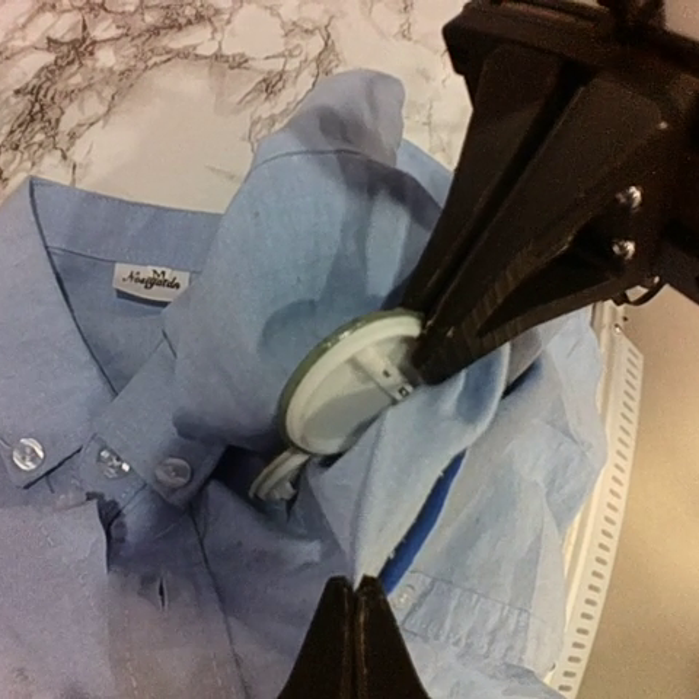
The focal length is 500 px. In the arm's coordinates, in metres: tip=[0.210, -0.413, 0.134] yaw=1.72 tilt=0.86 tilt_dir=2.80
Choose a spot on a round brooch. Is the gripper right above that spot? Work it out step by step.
Round brooch: at (341, 389)
Spot straight below the gripper: (317, 585)
Gap right in the picture: about -0.003 m
Gap up in the picture: about 0.044 m
Picture right, in the arm's axes = (cos(yaw), sin(yaw)) = (cos(1.72), sin(1.72)) = (-0.149, 0.989)
Picture up, in the arm's axes = (-sin(yaw), cos(yaw)) = (-0.989, -0.149)
Move = gap right * picture right + gap up * picture up = -0.003 * (-0.149, 0.989) + 0.044 * (-0.989, -0.149) = (-0.043, -0.010) m
Target = tip + move = (0.210, -0.413) + (-0.043, -0.010) = (0.167, -0.423) m
Length of the move = sqrt((-0.043)^2 + (-0.010)^2) = 0.044 m
Lined up (within 0.02 m)? 0.044 >= 0.02, so no
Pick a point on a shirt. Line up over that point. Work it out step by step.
Shirt: at (50, 452)
Spot straight below the gripper: (317, 585)
Gap right in the picture: about -0.069 m
Gap up in the picture: about 0.031 m
Picture right, in the arm's axes = (cos(yaw), sin(yaw)) = (cos(1.72), sin(1.72)) = (-0.149, 0.989)
Picture up, in the arm's axes = (-sin(yaw), cos(yaw)) = (-0.989, -0.149)
Move = gap right * picture right + gap up * picture up = -0.069 * (-0.149, 0.989) + 0.031 * (-0.989, -0.149) = (-0.020, -0.073) m
Target = tip + move = (0.210, -0.413) + (-0.020, -0.073) = (0.190, -0.486) m
Length of the move = sqrt((-0.020)^2 + (-0.073)^2) = 0.076 m
Lined up already (within 0.02 m)? 0.076 >= 0.02, so no
